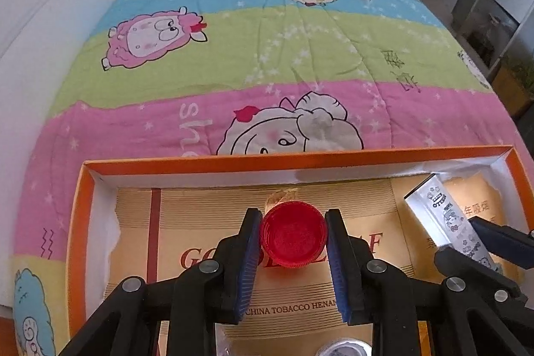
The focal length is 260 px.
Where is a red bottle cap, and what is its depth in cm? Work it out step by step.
Location: (294, 232)
Opposite edges: (279, 204), (308, 263)
Span in the image = √((308 − 279)² + (263 − 204)²) = 66 px
Physical span ≈ 3.0 cm
Distance = focal length × physical span / span in the image = 260 × 3.0 / 66 = 11.8 cm
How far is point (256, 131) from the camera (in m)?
0.170
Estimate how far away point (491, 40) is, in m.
1.044
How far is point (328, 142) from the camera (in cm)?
17.2
